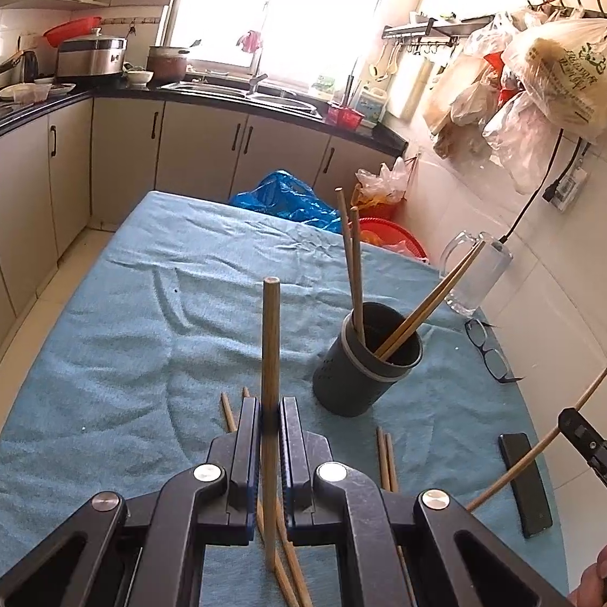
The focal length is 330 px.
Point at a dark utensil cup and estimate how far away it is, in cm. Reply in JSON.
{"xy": [348, 381], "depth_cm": 30.7}
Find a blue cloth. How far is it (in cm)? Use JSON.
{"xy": [117, 408], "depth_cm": 27.7}
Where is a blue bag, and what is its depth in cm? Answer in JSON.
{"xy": [282, 196], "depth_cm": 92.1}
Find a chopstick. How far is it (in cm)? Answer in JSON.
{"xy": [406, 330], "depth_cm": 31.3}
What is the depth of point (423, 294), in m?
0.571
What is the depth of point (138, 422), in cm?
27.5
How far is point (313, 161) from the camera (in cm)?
135.3
